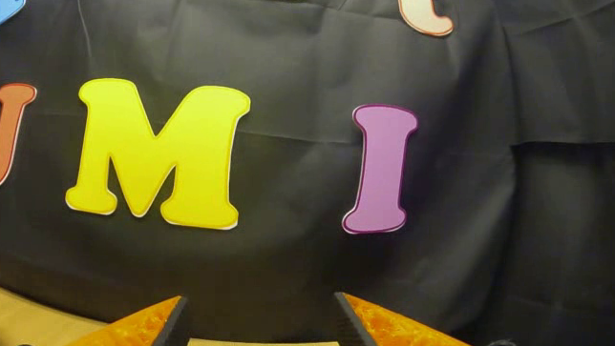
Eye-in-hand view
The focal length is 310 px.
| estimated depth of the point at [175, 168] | 53.5 cm |
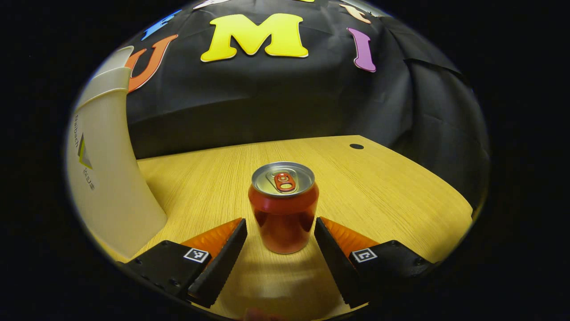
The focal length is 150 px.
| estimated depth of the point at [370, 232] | 15.6 cm |
